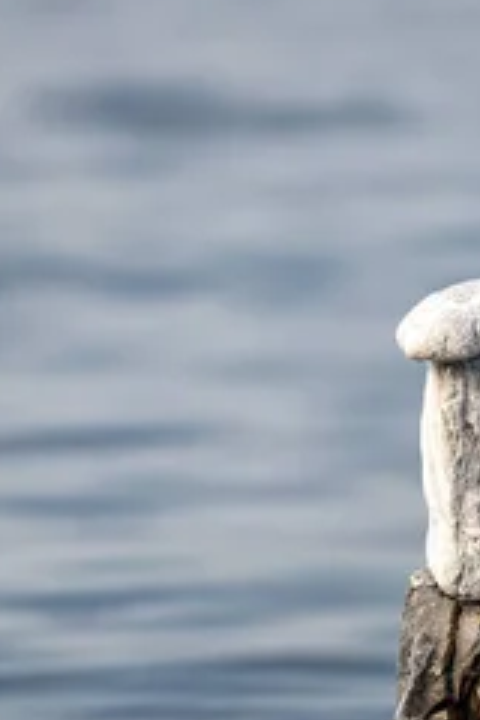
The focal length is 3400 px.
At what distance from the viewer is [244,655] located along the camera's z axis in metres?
16.5

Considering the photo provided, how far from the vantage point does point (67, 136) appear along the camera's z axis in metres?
45.6

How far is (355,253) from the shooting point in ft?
113

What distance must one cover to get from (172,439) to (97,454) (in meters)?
0.82

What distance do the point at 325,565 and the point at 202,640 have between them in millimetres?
2144

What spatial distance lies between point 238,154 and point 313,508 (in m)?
23.3

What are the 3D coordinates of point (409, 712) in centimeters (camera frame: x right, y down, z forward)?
(71, 147, 1418)

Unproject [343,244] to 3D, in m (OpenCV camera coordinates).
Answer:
(1.07, -1.19, 35.31)

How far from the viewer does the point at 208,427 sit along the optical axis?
78.7ft

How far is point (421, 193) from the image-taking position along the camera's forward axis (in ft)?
129

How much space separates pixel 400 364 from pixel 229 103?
2262 centimetres

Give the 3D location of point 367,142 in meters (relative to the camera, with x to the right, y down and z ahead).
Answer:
(1.67, -2.84, 44.75)

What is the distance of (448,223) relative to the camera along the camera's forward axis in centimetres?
3640

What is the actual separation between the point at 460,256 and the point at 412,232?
87.3 inches

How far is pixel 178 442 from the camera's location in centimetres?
2326

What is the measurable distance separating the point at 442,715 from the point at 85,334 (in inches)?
590

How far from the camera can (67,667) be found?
16.2 meters

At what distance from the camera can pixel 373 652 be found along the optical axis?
1662 centimetres
